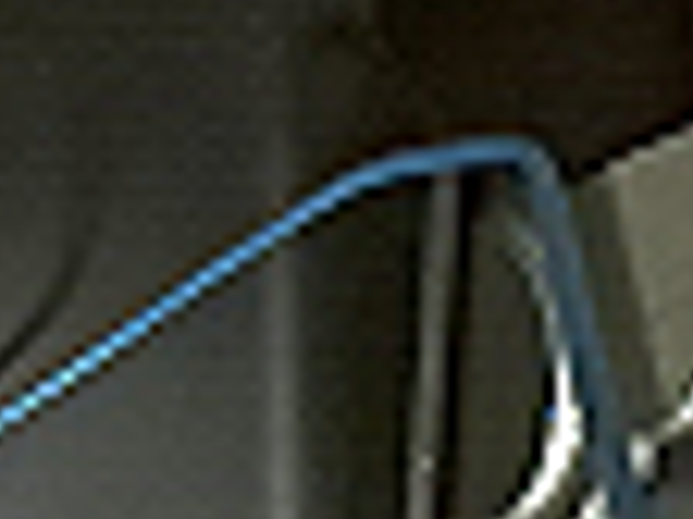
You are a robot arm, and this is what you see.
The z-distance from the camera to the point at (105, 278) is 33.9 centimeters.
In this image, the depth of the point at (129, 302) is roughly 34.2 centimeters.
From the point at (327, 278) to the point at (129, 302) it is 6.5 centimeters.
